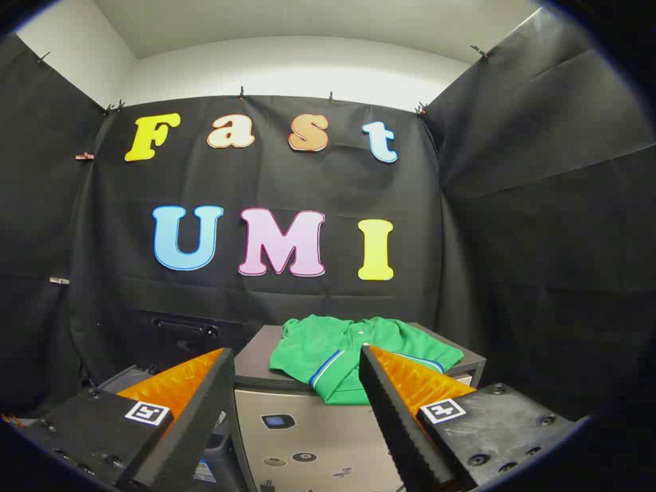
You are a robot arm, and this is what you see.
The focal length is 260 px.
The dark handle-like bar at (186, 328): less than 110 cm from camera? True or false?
True
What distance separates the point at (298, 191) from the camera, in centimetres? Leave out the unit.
112.0
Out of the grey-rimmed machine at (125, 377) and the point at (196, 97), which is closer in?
grey-rimmed machine at (125, 377)
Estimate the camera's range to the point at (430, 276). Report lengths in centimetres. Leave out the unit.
109.5
